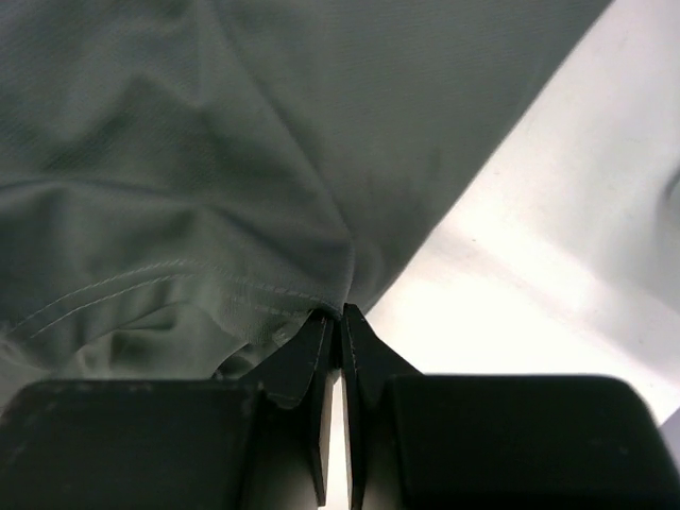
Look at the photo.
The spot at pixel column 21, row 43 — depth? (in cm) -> 13.1 cm
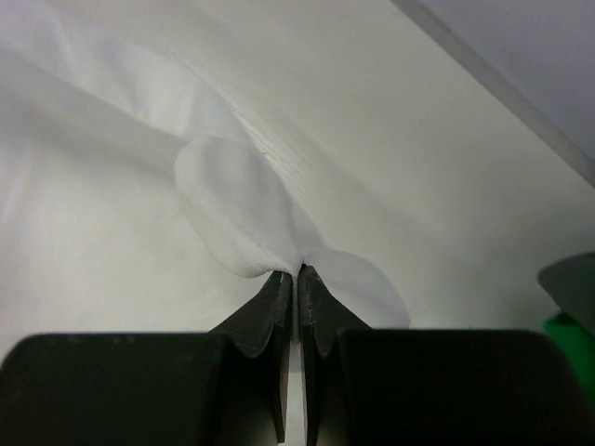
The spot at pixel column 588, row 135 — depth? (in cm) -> 37.1 cm
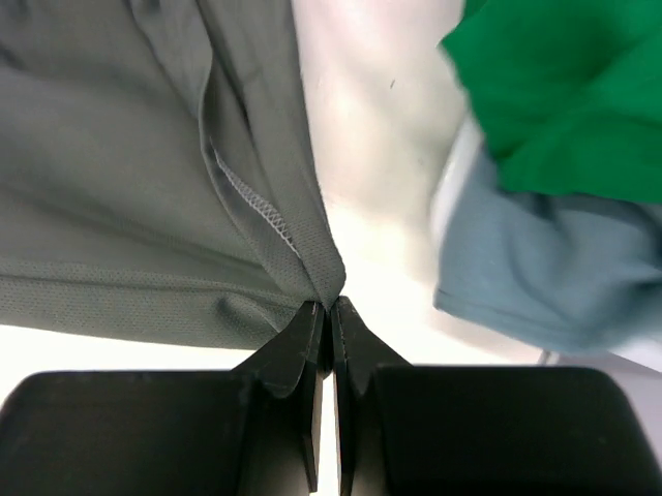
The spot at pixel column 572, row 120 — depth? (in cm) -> 15.6 cm
